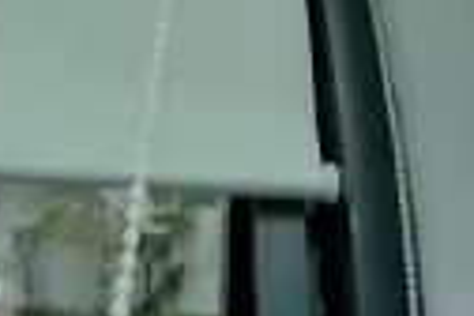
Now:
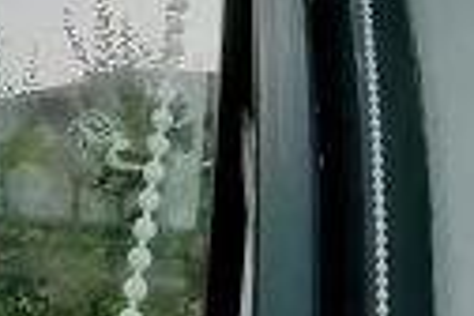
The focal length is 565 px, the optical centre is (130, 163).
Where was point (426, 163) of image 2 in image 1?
[415, 299]
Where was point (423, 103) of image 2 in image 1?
[412, 237]
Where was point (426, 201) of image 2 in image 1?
out of view
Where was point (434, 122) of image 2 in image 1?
[422, 259]
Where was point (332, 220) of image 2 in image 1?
out of view
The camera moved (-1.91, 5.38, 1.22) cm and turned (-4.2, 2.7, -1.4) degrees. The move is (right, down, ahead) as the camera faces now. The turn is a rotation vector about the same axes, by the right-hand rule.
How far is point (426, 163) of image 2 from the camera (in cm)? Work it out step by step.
Match in image 1: (415, 299)
Lens distortion: too large to triangulate
Estimated depth ≈ 27.1 cm
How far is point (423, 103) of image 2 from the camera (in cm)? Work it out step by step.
Match in image 1: (412, 237)
Lens distortion: too large to triangulate
Estimated depth ≈ 28.1 cm
